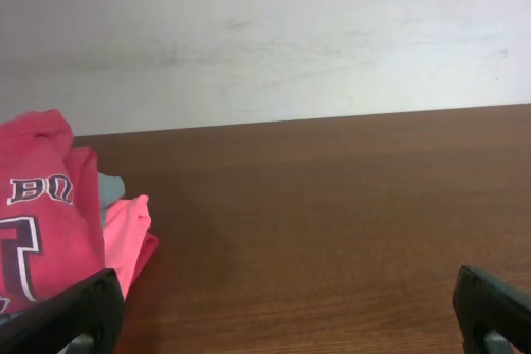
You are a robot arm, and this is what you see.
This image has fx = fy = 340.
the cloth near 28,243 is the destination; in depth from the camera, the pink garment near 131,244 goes closer
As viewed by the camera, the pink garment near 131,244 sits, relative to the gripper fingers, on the left.
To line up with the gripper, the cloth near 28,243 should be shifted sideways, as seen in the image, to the right.
